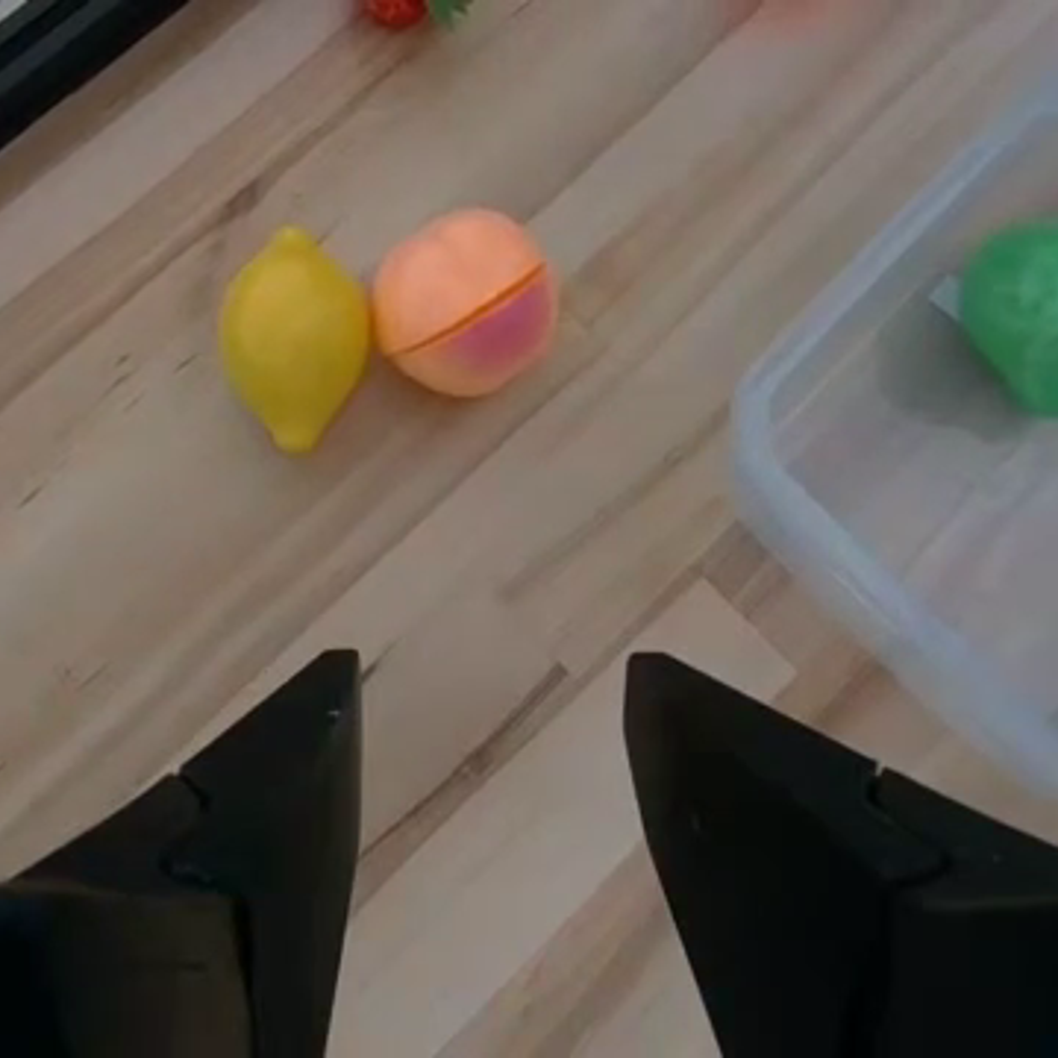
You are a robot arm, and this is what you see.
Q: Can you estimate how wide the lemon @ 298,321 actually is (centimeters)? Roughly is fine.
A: 4 centimeters, roughly.
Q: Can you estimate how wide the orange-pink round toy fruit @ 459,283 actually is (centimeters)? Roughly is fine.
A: 5 centimeters, roughly.
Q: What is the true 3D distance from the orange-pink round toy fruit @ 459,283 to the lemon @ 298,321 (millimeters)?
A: They're about 45 millimeters apart.
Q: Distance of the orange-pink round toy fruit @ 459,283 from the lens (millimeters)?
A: I'd estimate 258 millimeters.
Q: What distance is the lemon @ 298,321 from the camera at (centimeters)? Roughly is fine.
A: Around 26 centimeters.
